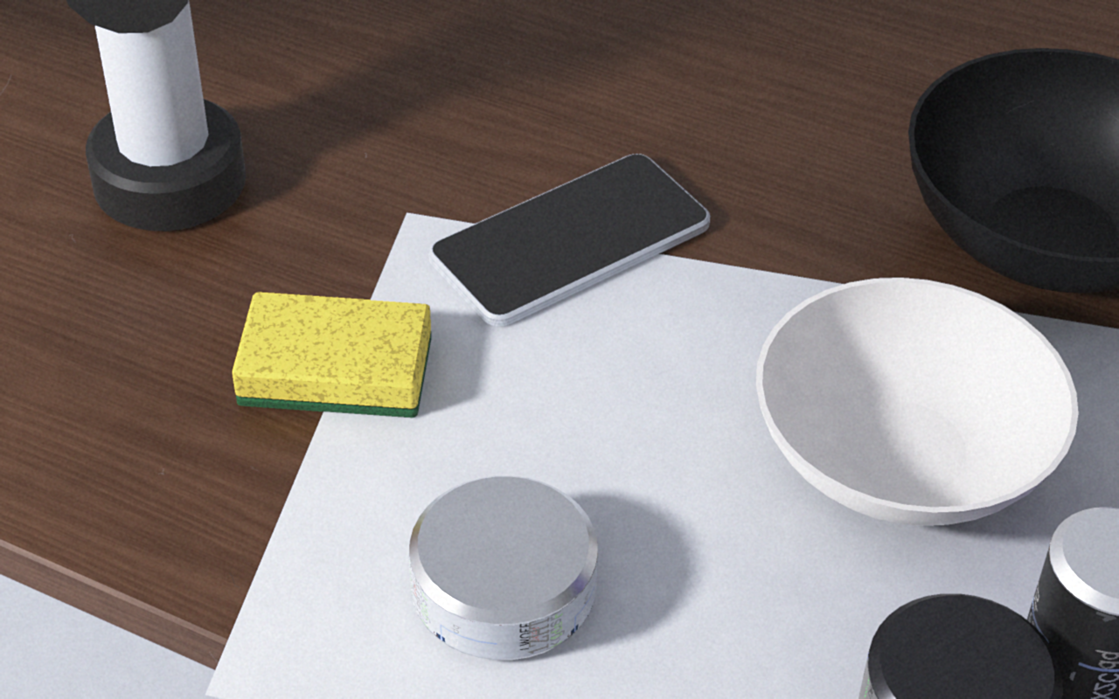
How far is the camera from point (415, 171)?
1.119 metres

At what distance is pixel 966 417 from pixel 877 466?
0.189ft

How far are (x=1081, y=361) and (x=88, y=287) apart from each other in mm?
521

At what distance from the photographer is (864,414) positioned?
0.988 m

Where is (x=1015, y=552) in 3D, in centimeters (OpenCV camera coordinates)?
(21.5, 9.6, 93.3)

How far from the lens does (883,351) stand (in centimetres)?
100.3

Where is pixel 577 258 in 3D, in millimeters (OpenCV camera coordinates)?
(10, -49, 1058)

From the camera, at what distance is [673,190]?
1.098m

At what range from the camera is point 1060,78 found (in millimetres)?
1113

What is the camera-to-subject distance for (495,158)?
44.39 inches

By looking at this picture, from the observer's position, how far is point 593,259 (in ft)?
3.469

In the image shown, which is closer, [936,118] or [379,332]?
[379,332]

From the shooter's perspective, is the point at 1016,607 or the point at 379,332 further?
the point at 379,332

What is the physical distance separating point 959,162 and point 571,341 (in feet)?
0.822

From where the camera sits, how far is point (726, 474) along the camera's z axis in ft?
3.165

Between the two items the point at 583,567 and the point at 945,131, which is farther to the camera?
the point at 945,131

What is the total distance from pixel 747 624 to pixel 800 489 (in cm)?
8.6

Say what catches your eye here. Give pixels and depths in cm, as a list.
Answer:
- bowl [915,400]: 99.5 cm
- phone [567,238]: 106.8 cm
